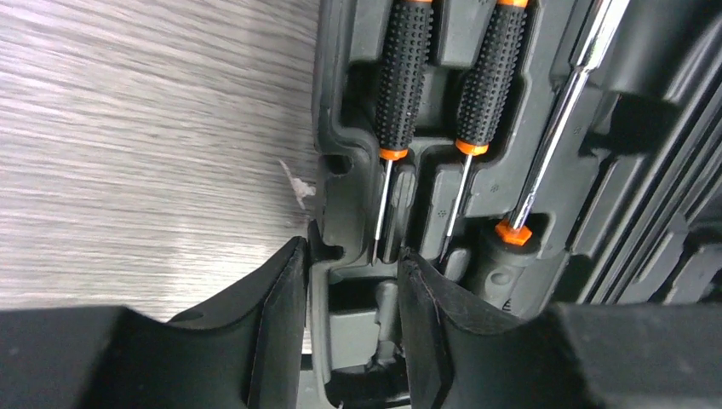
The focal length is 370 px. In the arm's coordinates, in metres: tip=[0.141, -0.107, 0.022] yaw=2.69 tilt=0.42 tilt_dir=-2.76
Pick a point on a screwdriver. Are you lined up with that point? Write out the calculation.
Screwdriver: pixel (404, 54)
Going straight down, the gripper lands at: (353, 250)
Gap right in the image ≈ 0.012 m
Gap up in the image ≈ 0.076 m
Image right, in the arm's axes = (cos(yaw), sin(yaw)) = (cos(2.69), sin(2.69)) = (-0.900, 0.436)
Image up, in the arm's axes = (-sin(yaw), cos(yaw)) = (-0.436, -0.900)
Move = gap right × image right + gap up × image up = 0.012 × (-0.900, 0.436) + 0.076 × (-0.436, -0.900) = (-0.044, -0.063) m
Goal = tip + move = (0.141, -0.107) + (-0.044, -0.063) = (0.097, -0.170) m
Distance to move = √((-0.044)² + (-0.063)²) = 0.077 m
Lined up (within 0.02 m)? 0.077 ≥ 0.02, so no
